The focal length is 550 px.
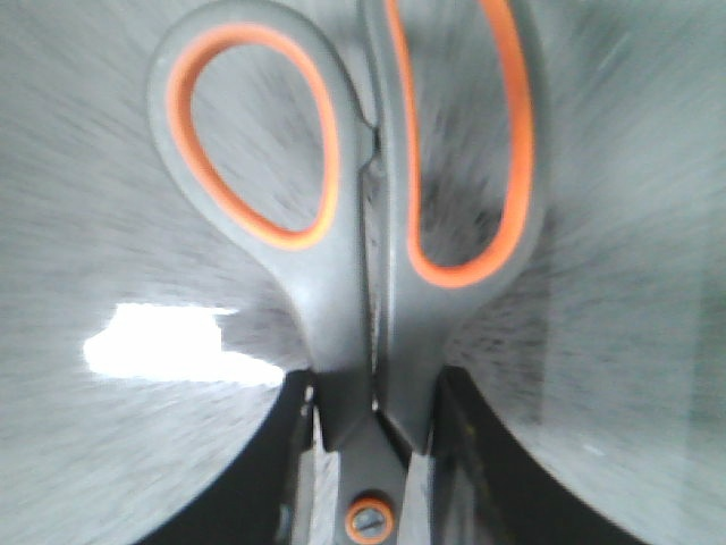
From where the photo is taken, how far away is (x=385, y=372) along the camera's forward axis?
0.376 ft

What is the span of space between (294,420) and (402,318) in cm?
3.1

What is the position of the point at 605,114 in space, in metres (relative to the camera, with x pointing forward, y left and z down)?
(0.175, -0.074, -0.046)

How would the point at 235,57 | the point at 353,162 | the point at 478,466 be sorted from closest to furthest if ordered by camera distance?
the point at 478,466 < the point at 353,162 < the point at 235,57

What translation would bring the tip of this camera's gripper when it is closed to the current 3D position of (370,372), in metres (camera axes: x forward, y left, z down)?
(0.000, 0.000, -0.008)

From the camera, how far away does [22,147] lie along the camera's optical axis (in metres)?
0.174

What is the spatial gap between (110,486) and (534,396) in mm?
141

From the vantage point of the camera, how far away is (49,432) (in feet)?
0.594

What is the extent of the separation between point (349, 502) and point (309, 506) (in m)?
0.018

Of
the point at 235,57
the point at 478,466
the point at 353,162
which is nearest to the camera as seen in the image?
the point at 478,466

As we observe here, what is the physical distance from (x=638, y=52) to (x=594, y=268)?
68mm

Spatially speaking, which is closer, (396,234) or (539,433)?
(396,234)

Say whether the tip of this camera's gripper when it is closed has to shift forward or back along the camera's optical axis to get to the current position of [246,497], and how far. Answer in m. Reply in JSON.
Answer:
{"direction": "back", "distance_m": 0.046}

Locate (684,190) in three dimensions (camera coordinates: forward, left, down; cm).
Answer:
(17.7, -10.0, -2.2)

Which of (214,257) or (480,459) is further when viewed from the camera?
(214,257)

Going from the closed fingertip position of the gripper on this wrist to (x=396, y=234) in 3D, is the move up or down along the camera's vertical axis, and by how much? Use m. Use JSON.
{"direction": "up", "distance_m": 0.037}

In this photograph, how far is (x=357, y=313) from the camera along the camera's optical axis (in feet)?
0.372

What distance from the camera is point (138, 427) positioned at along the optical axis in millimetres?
181

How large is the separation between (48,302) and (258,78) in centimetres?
9.7

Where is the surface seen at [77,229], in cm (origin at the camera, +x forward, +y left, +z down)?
(17.6, 9.1, -1.0)

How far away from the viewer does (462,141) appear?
0.171 m

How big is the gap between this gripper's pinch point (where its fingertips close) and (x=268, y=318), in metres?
0.071

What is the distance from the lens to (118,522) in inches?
7.24

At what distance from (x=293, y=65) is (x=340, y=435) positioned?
110mm

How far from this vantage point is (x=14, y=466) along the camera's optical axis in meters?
0.182

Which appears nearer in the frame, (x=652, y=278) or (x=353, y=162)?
(x=353, y=162)

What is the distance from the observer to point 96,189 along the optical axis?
0.574 ft
